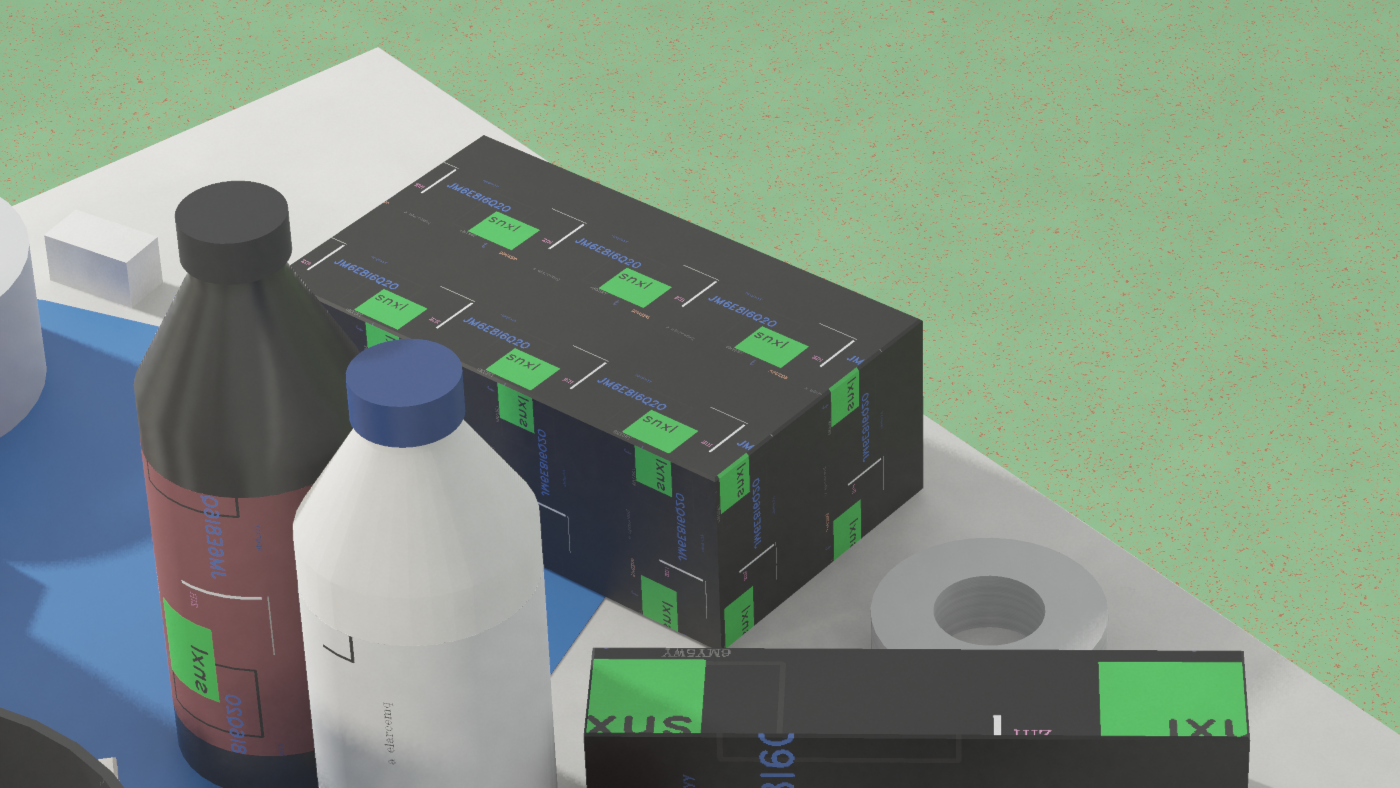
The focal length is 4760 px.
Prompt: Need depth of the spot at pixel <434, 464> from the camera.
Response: 122 centimeters

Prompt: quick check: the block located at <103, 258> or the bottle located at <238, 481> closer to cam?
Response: the bottle

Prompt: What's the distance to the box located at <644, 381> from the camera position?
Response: 138 centimeters

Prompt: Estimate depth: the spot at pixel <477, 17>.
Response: 339 centimeters

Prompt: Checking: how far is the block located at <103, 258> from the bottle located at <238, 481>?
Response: 27 centimeters

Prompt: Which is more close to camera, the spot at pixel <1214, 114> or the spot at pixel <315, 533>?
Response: the spot at pixel <315, 533>

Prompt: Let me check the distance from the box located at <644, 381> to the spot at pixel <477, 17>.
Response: 203 centimeters

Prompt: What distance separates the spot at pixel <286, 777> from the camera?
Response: 133 centimeters

